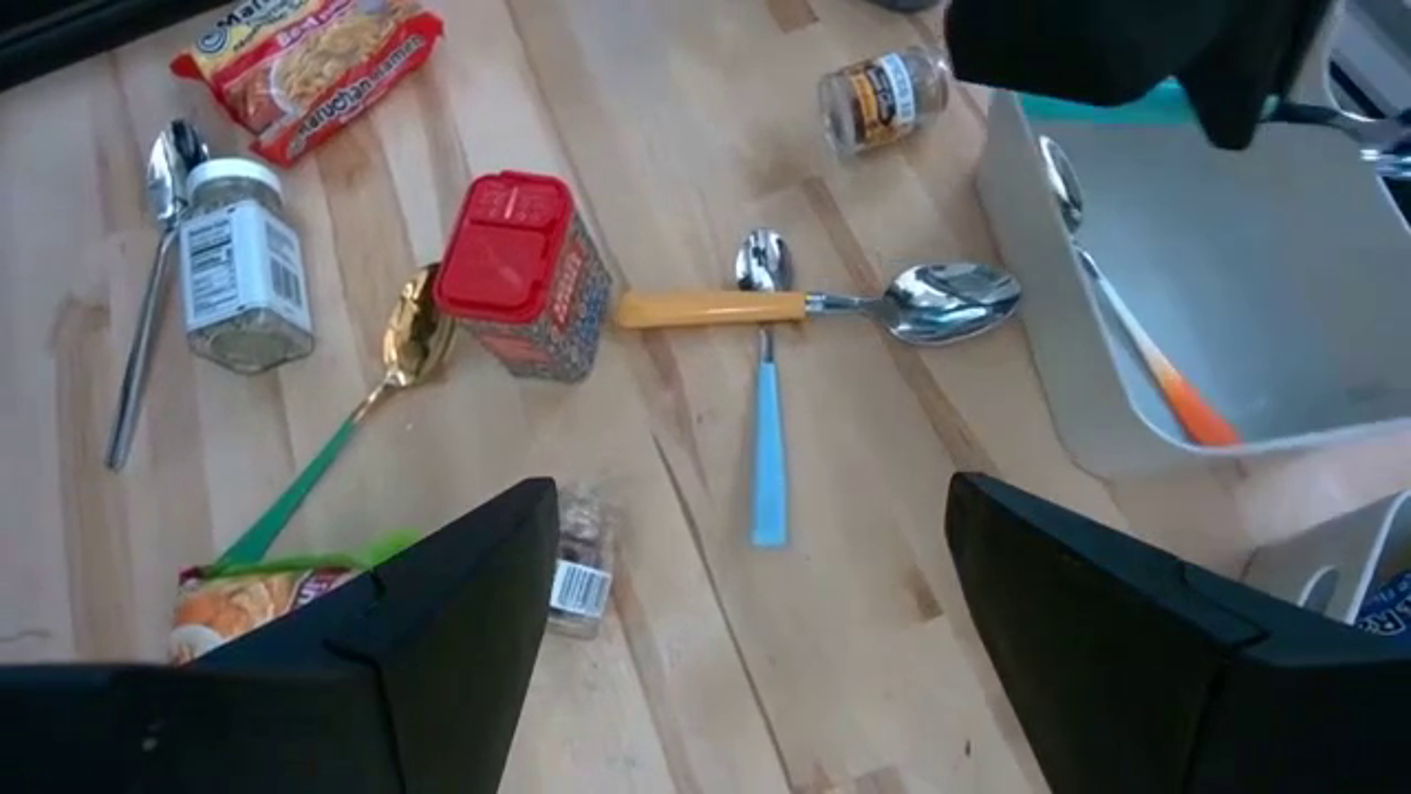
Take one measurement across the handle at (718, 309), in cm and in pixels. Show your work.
Real size ~ 9.1 cm
Endpoints: (618, 309), (803, 309)
Size in pixels = 803 - 618 = 185 px
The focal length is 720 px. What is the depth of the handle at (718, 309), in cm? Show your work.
Depth = focal length * real size / size in pixels = 720 * 9.1 / 185 = 35.4 cm
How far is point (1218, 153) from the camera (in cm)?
35.4
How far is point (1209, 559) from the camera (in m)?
0.30
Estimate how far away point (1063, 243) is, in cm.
28.4
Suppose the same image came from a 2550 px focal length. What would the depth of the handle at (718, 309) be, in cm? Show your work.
Depth = focal length * real size / size in pixels = 2550 * 9.1 / 185 = 125.4 cm
